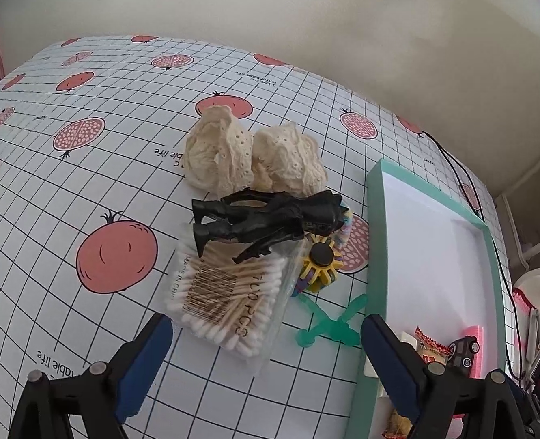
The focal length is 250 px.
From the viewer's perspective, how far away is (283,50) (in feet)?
1.46

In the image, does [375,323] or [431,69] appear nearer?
[375,323]

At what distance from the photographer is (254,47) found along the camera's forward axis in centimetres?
44.6

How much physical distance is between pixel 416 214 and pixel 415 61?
0.34 m

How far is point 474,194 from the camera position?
375mm

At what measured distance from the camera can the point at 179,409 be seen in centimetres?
11.7

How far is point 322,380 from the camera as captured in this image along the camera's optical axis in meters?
0.15

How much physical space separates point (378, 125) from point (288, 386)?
1.318 feet

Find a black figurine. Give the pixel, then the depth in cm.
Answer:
(266, 219), 14.9 cm

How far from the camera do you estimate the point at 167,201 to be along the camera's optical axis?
196 mm

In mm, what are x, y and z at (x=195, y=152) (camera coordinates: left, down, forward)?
(59, -55, 189)

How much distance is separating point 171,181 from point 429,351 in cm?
28.1

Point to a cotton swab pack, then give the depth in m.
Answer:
(226, 294), 0.140 m

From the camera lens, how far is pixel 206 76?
0.32 metres

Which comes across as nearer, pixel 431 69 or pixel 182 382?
pixel 182 382

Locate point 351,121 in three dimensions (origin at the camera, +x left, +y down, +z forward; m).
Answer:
(-0.126, -0.156, 0.354)

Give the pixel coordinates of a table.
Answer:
(43, 221)

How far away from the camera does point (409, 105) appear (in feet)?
1.42

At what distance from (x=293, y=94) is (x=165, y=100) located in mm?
187

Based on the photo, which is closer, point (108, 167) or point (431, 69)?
point (108, 167)
